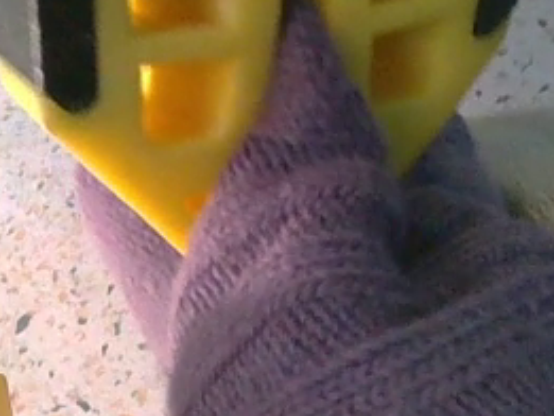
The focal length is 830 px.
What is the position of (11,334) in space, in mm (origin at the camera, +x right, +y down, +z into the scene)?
(-65, 31, 202)

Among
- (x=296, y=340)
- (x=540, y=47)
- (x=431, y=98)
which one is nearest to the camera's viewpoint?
(x=296, y=340)

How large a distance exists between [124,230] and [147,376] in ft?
0.244

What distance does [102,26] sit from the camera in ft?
0.250

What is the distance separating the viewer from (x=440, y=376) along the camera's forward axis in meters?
0.071

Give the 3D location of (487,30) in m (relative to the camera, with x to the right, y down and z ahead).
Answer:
(0.025, -0.021, 0.100)

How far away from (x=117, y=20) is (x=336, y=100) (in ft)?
0.082

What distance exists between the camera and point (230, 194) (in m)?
0.090

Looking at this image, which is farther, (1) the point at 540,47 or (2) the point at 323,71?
(1) the point at 540,47

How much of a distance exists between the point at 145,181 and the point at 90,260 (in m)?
0.118

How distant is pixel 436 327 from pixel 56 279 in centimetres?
14.6

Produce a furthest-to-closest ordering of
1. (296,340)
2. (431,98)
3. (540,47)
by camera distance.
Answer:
(540,47) → (431,98) → (296,340)

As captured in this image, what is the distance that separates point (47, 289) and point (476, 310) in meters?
0.147

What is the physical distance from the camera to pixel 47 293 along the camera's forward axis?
0.664ft

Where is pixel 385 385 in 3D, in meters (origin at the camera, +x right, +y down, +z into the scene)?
(0.008, 0.014, 0.070)

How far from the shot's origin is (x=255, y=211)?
0.279ft

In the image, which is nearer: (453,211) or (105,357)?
(453,211)

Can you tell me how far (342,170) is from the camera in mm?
85

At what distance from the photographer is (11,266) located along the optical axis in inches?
8.28

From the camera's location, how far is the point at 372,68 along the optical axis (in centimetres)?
10.1

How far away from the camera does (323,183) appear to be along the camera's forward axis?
8.4cm

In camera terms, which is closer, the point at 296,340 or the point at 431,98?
the point at 296,340
